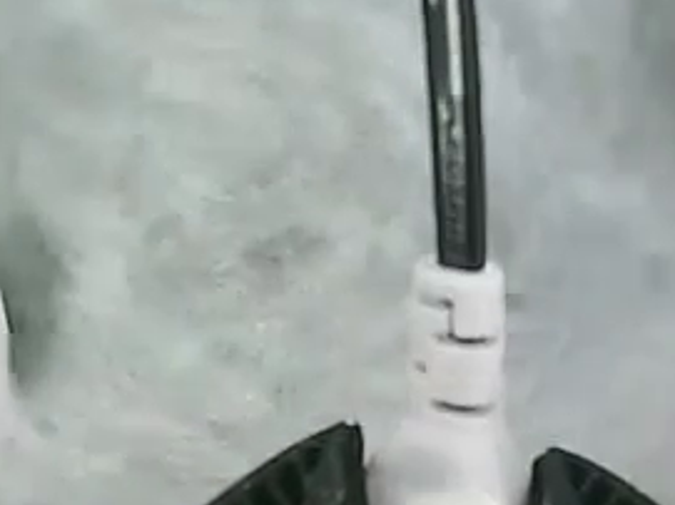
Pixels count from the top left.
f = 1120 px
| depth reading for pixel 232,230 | 18.8 cm |
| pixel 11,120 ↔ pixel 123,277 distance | 3.0 cm |
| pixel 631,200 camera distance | 17.6 cm |
